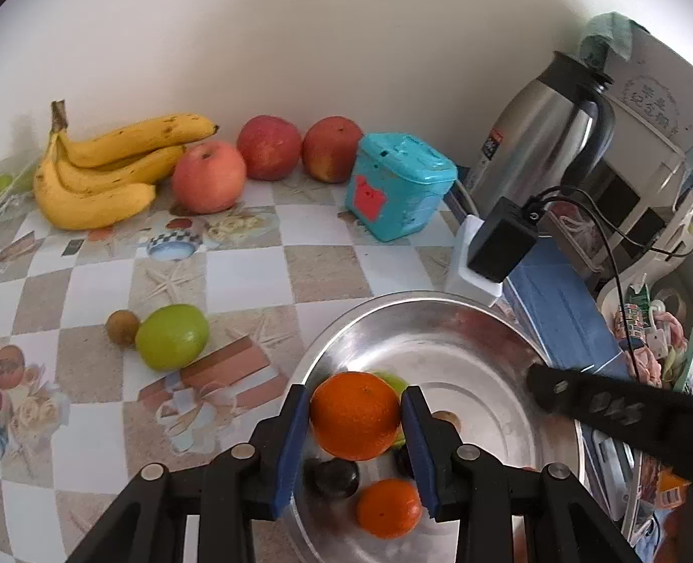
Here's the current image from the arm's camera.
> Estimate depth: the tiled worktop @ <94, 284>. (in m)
The tiled worktop @ <94, 284> is at a depth of 0.193 meters.
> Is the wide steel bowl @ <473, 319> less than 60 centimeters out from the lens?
Yep
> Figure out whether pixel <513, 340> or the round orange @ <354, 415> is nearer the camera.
Of the two, the round orange @ <354, 415> and pixel <513, 340>, the one nearest the camera is the round orange @ <354, 415>.
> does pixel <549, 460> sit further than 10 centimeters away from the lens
Yep
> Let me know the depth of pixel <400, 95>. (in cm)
Pixel <400, 95> lies at roughly 37.2 centimeters from the camera.
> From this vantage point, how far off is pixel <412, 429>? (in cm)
Along the camera's viewing axis, pixel <412, 429> is 8.9 centimeters out.
